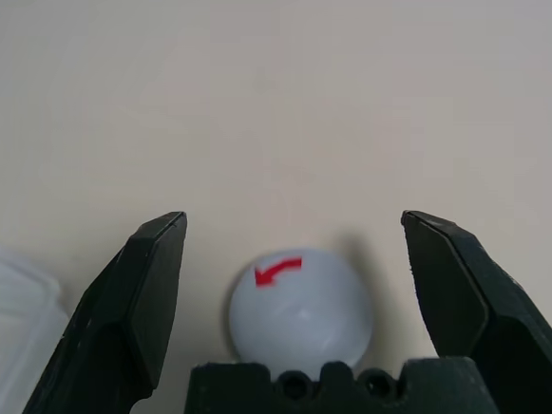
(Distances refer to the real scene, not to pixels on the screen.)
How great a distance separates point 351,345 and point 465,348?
4.7 centimetres

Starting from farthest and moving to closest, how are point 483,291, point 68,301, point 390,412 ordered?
point 68,301
point 483,291
point 390,412

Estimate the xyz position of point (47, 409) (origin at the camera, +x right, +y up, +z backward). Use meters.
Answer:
(-0.037, -0.033, -0.059)

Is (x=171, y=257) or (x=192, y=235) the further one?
(x=192, y=235)

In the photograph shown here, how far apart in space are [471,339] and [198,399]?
6.1cm

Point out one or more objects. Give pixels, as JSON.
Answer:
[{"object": "round grey cap", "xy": [299, 308]}, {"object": "box", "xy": [4, 336]}]

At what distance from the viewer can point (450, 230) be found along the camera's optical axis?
10.3 centimetres

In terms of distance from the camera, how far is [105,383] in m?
0.07

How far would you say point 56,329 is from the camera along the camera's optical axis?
141mm

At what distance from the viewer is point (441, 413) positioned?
56mm

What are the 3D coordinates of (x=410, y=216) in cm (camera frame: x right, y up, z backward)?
(4.4, -0.3, -12.2)

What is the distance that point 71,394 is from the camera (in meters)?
0.06

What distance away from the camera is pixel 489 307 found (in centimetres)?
7.8

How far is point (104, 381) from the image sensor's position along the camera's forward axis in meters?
0.07

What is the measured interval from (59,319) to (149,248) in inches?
3.21

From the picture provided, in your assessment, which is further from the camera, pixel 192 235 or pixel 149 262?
pixel 192 235

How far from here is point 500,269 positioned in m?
0.09
